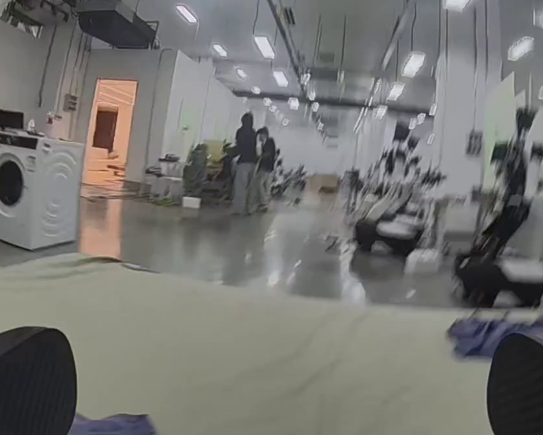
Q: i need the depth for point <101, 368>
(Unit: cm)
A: approx. 54.4 cm
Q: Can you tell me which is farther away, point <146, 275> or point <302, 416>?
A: point <146, 275>
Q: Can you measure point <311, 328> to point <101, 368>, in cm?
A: approx. 44.0 cm
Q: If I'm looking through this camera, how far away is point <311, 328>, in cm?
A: approx. 79.6 cm
